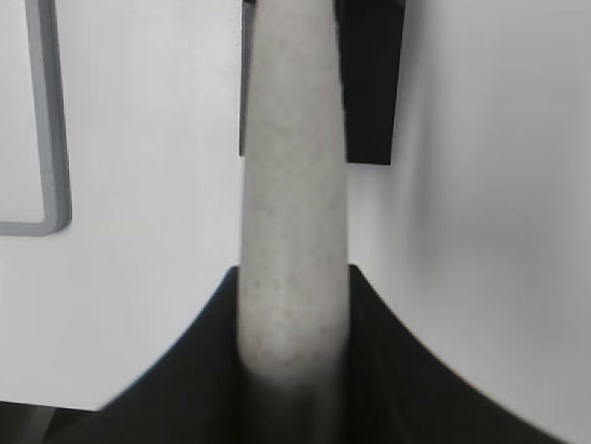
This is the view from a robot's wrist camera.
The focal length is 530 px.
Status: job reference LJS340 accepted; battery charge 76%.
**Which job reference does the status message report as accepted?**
LJS340

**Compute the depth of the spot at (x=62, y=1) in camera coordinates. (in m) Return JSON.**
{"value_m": 0.263}

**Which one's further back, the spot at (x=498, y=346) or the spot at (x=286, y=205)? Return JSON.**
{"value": "spot at (x=498, y=346)"}

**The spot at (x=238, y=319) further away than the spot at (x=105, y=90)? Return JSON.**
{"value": false}

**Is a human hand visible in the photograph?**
No, none is visible.

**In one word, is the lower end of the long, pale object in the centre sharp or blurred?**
Blurred

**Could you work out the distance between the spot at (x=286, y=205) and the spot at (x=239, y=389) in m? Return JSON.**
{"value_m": 0.029}

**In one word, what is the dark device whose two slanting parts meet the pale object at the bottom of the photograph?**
Gripper

